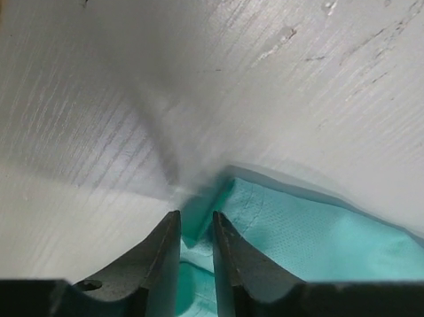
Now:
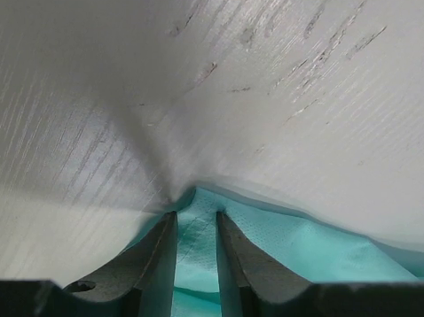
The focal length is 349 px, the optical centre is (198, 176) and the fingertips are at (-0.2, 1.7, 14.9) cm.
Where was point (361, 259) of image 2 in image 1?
[398, 255]
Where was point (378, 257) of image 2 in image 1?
[416, 252]
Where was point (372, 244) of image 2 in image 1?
[411, 239]
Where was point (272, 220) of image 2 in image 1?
[309, 210]
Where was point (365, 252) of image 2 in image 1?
[403, 247]
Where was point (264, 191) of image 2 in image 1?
[308, 176]
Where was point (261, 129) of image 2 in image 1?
[325, 103]
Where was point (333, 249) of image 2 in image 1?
[368, 242]
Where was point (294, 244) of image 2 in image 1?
[332, 237]
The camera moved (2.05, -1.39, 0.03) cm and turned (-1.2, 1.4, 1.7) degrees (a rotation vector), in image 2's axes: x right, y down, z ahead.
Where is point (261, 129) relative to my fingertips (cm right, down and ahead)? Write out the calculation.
Match in image 1: (325, 103)
Lens distortion: small
With the camera's turn undone = (325, 103) rotated by (1.2, -1.4, -1.7) degrees = (314, 92)
Shift in x = 314 - 261 = 53 px
Pixels from centre = 314 - 198 = 116 px
Depth = (focal length * move right - pixels from centre * move ahead) / shift = (349 * 2.05 - 116 * 0.03) / 53 = (715.45 - 3.48) / 53 = 711.97 / 53 = 13.4 cm
Right of the camera = (x - centre x) * depth / focal length = (261 - 198) * 13.4 / 349 = 2.4 cm
Down from the camera = (y - centre y) * depth / focal length = (129 - 176) * 13.4 / 349 = -1.8 cm
From the fingertips = (right, down, depth) - fingertips = (2.4, -1.8, 13.4) - (-0.2, 1.7, 14.9) = (2.6, -3.5, -1.5) cm
Between the fingers? no
